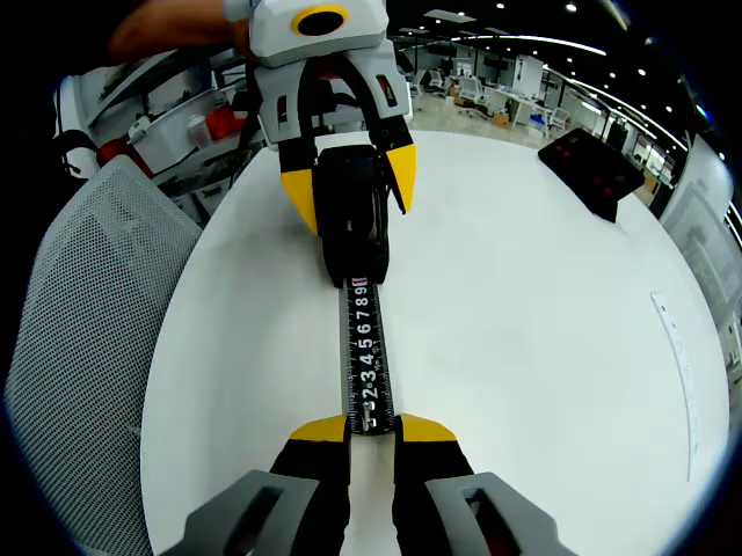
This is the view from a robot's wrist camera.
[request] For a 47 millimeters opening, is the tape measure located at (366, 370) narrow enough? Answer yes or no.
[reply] Yes.
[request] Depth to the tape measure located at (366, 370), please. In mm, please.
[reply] 132 millimeters.
